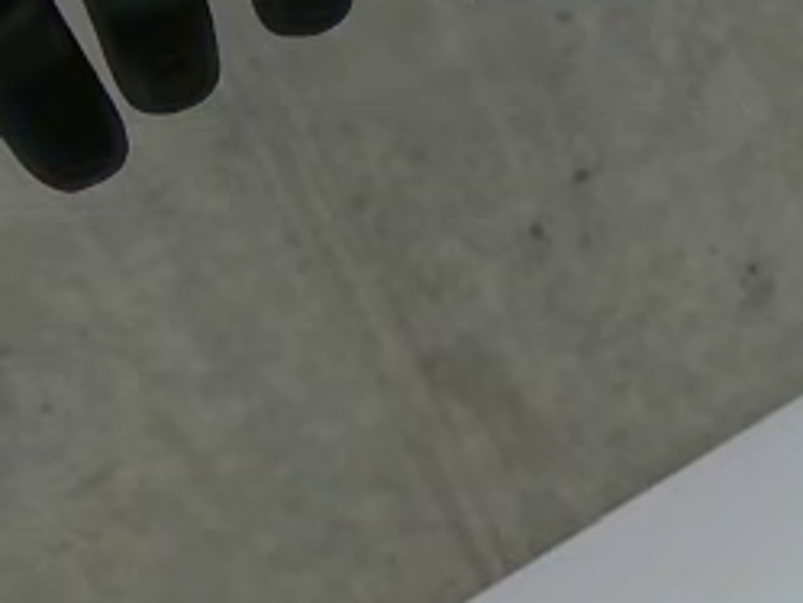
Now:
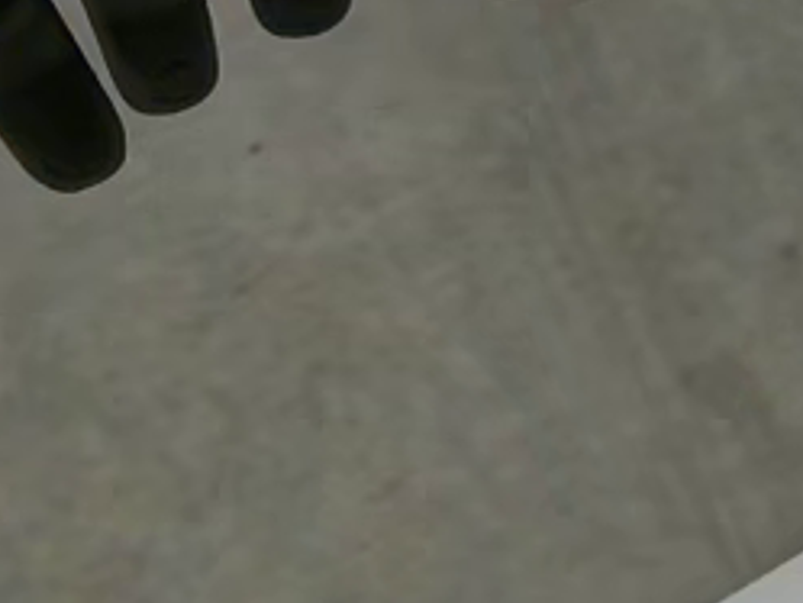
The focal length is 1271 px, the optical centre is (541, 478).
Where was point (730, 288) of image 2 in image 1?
[472, 269]
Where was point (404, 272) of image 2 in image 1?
[107, 246]
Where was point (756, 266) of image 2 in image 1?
[499, 246]
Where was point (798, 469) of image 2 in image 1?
[547, 460]
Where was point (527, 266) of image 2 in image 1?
[247, 241]
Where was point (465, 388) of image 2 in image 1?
[179, 374]
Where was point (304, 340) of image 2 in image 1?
out of view
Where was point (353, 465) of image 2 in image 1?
[50, 459]
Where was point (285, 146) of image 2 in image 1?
out of view
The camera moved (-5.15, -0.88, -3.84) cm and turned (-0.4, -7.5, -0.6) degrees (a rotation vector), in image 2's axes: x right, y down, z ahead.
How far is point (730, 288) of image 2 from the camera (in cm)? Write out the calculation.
Same point in image 1: (472, 269)
Lens distortion: small
Without the rotation = (472, 269) rotated by (0.4, 7.5, 0.6) degrees = (641, 260)
Shift in x = 641 - 730 = -89 px
Pixels from centre = 641 - 541 = 100 px
Depth = (focal length * move right - pixels from centre * move ahead) / shift = (1271 * (-5.15) - 100 * (-3.84)) / (-89) = (-6545.65 - (-384)) / (-89) = -6161.65 / (-89) = 69.2 cm
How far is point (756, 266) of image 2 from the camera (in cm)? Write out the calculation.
Same point in image 1: (499, 246)
Lens distortion: small
Without the rotation = (499, 246) rotated by (0.4, 7.5, 0.6) degrees = (668, 236)
Shift in x = 668 - 756 = -88 px
Pixels from centre = 668 - 541 = 127 px
Depth = (focal length * move right - pixels from centre * move ahead) / shift = (1271 * (-5.15) - 127 * (-3.84)) / (-88) = (-6545.65 - (-487.68)) / (-88) = -6057.97 / (-88) = 68.8 cm
